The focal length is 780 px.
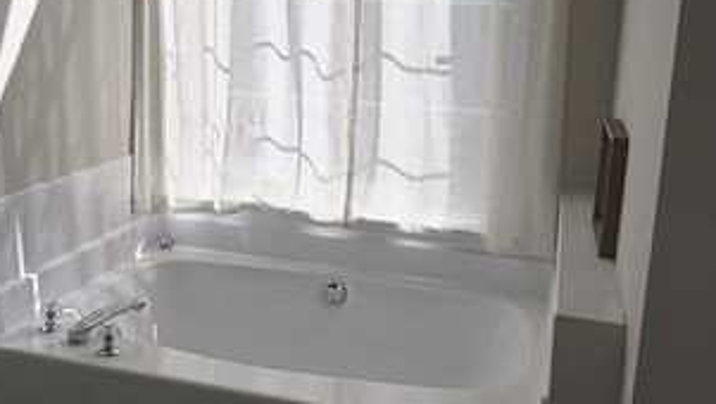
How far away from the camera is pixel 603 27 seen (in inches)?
93.6

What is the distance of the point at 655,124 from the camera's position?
1.41m

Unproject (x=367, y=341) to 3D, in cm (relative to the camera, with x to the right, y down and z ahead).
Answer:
(3, 47, 267)

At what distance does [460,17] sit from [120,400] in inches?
58.3

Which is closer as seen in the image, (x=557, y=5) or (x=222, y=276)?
(x=557, y=5)

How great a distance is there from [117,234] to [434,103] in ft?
3.83

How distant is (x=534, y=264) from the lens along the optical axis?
256 centimetres

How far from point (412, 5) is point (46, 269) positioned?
1.38m

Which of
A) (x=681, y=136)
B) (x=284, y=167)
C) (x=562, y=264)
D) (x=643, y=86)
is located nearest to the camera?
(x=681, y=136)

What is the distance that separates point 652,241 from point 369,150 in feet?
4.57

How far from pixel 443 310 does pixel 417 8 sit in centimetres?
98

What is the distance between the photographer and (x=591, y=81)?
2.43 metres

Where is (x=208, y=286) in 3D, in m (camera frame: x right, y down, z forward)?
(-0.54, 0.30, 2.78)

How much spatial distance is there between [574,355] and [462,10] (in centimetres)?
119

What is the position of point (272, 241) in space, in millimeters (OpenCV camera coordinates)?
(-311, 139, 2802)

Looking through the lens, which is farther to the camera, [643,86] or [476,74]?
[476,74]

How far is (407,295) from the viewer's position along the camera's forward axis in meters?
2.61

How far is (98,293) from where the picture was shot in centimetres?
248

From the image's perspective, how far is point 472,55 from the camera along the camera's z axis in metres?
2.43

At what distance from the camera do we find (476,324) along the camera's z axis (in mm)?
2556

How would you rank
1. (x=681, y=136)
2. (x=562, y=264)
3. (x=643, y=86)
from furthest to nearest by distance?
(x=562, y=264)
(x=643, y=86)
(x=681, y=136)

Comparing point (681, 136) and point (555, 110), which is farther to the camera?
point (555, 110)

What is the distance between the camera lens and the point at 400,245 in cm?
266
